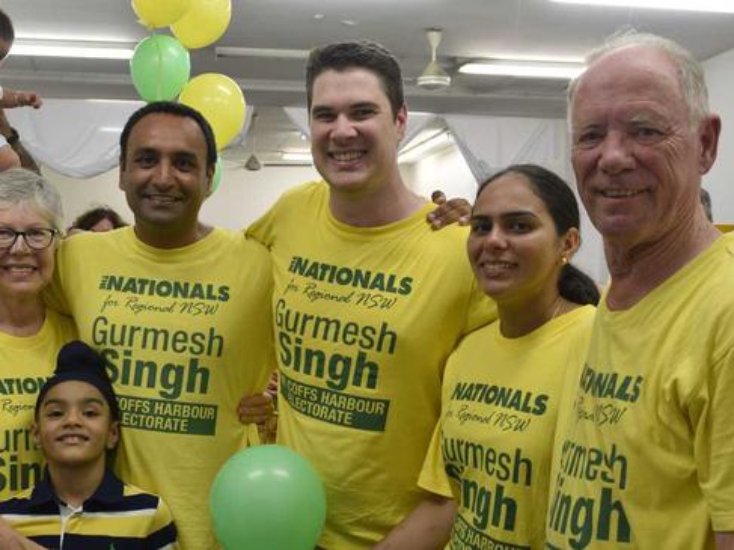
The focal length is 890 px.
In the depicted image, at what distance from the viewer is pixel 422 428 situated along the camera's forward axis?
2210 mm

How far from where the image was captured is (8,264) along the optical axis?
2.21 meters

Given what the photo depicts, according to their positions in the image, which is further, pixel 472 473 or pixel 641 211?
pixel 472 473

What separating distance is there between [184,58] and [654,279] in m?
3.08

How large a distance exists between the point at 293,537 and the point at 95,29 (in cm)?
722

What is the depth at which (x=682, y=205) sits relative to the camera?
4.53 feet

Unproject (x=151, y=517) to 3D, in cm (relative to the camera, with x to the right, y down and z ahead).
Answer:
(-52, 59, 215)

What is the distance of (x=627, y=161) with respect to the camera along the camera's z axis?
135cm

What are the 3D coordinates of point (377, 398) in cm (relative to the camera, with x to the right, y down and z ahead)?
(3, 30, 218)

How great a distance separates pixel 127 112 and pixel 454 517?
846 cm

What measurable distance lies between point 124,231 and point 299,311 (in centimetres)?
58

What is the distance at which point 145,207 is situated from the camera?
227cm

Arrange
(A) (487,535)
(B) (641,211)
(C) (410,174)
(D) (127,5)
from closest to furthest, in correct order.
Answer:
(B) (641,211)
(A) (487,535)
(D) (127,5)
(C) (410,174)

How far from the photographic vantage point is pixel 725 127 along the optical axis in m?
9.29

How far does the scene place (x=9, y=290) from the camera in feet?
7.24

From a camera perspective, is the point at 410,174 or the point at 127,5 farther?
the point at 410,174

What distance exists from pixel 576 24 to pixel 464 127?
98.3 inches

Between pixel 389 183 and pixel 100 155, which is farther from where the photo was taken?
pixel 100 155

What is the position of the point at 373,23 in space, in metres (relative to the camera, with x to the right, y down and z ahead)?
(0.05, -2.28, 8.11)

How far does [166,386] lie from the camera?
225 cm

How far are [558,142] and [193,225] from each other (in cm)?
924

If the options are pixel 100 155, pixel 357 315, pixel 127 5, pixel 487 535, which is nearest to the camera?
pixel 487 535

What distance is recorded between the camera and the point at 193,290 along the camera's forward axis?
2.32m
